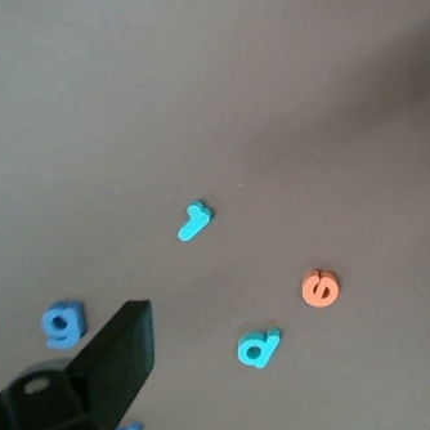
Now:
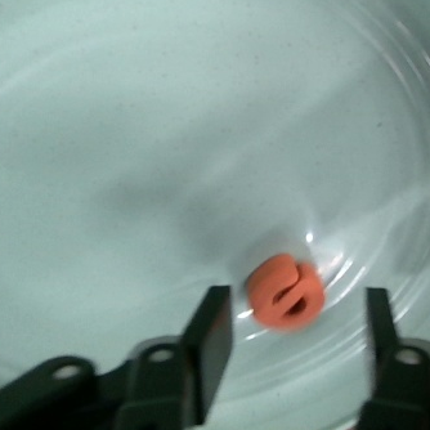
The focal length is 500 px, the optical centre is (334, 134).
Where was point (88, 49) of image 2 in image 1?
out of view
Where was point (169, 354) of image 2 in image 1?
on the gripper
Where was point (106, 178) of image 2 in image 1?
out of view
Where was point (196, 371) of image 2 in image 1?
on the gripper
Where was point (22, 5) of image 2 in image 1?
out of view
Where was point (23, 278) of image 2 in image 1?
out of view
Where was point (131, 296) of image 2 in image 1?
out of view
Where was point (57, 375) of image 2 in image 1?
on the gripper
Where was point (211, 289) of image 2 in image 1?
on the gripper
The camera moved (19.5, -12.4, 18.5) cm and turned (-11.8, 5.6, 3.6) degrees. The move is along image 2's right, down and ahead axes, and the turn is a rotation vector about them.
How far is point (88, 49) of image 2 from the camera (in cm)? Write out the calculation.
In image 1: out of view, so can't triangulate
Depth ≈ 11.6 cm
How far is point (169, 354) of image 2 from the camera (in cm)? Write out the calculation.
In image 1: it moves with the camera, so can't triangulate
Depth ≈ 11.6 cm
